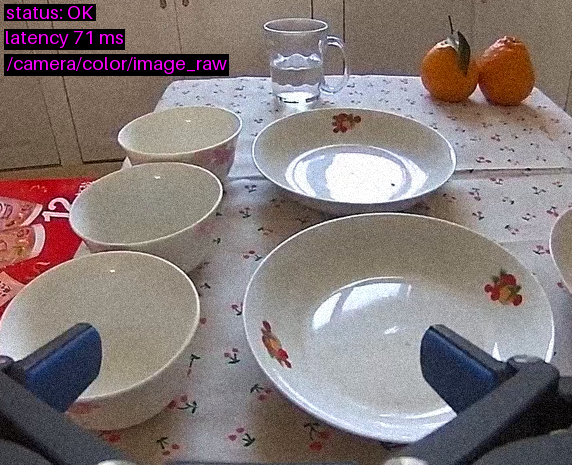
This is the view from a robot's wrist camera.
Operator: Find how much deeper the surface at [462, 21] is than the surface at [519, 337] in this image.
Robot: 0.98 metres
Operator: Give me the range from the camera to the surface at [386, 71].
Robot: 1.33 metres
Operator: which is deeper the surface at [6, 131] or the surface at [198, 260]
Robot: The surface at [6, 131]
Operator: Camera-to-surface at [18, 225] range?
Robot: 0.45 metres
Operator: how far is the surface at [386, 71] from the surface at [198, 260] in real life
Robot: 1.16 metres
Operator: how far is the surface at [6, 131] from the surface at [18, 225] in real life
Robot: 1.19 metres
